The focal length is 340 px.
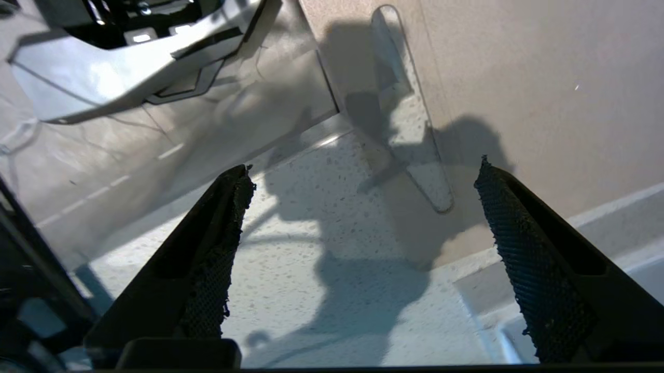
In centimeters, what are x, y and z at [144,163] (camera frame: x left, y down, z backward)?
(38.2, -4.8, -67.6)

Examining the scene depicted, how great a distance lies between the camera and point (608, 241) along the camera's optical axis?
25.2 centimetres

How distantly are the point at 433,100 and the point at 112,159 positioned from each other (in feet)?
3.735

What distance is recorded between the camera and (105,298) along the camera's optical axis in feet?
0.907

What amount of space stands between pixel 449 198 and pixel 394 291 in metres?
0.103

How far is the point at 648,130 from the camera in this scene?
22.7cm

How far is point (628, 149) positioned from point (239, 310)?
1.065 ft

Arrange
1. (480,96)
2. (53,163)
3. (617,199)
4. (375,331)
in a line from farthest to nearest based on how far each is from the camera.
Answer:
(53,163) → (375,331) → (617,199) → (480,96)

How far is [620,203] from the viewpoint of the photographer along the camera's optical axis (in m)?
0.254

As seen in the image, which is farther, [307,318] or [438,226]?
[307,318]

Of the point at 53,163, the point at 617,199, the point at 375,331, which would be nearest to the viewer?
the point at 617,199

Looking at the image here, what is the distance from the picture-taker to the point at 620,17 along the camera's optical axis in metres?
0.193

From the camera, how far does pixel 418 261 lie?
0.279 metres

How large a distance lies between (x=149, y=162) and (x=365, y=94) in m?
0.596

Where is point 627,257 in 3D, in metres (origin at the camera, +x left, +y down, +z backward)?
(-0.210, 0.050, -0.236)

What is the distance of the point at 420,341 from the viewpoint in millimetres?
334

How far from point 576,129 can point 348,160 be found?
15.6cm

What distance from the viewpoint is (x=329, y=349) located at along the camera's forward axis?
1.085 feet

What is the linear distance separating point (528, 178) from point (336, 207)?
5.58 inches

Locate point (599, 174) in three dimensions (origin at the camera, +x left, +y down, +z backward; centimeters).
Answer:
(-19.5, -0.9, -24.2)

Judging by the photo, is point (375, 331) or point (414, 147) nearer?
point (414, 147)

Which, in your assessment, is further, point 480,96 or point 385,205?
point 385,205

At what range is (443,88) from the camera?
20.9 centimetres
